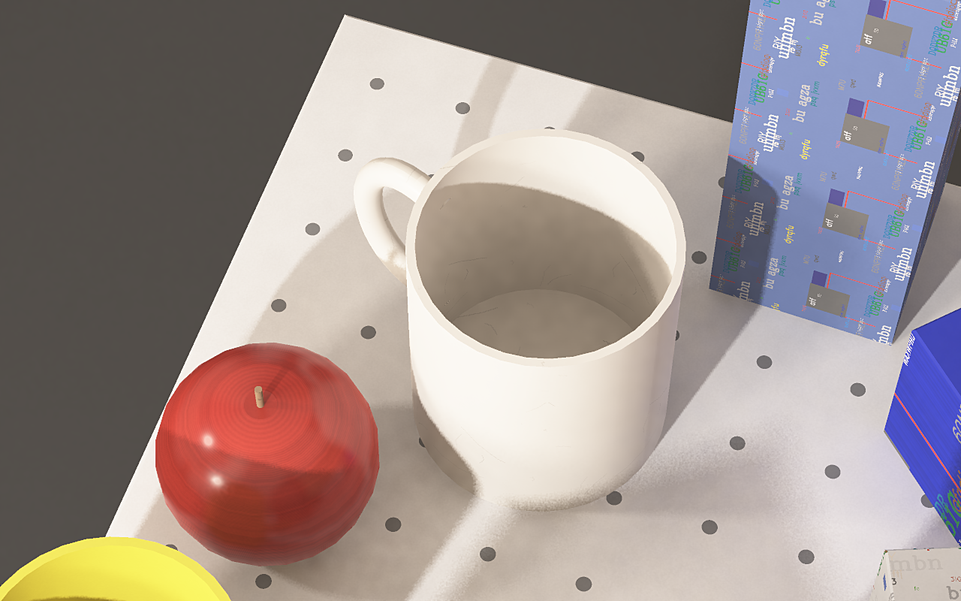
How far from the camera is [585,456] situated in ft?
2.920

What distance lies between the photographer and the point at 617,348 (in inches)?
32.91

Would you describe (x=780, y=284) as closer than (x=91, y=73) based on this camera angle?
Yes

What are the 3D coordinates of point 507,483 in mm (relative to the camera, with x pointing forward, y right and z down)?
(905, 9, 62)

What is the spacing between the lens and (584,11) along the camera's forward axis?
1790 mm

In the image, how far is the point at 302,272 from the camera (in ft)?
3.181

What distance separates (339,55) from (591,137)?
0.173 m

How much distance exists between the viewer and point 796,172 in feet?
2.902

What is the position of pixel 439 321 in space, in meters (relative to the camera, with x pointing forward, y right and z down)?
(0.841, -0.013, 0.007)

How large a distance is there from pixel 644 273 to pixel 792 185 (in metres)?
0.061

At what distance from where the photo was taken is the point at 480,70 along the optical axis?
1.015 m

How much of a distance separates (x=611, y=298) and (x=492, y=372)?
11.8cm

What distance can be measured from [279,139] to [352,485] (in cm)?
88.6

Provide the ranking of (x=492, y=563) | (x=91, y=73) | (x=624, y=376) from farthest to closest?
(x=91, y=73)
(x=492, y=563)
(x=624, y=376)

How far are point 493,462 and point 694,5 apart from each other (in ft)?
3.094

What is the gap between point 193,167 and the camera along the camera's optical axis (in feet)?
5.664

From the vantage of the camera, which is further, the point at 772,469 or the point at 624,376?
the point at 772,469

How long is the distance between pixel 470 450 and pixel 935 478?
159 mm

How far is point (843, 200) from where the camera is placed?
34.98 inches

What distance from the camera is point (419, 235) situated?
2.849ft

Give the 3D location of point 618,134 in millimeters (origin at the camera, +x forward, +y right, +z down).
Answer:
(1001, 52, -62)

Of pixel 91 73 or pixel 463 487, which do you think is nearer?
pixel 463 487

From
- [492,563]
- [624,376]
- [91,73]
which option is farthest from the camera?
[91,73]
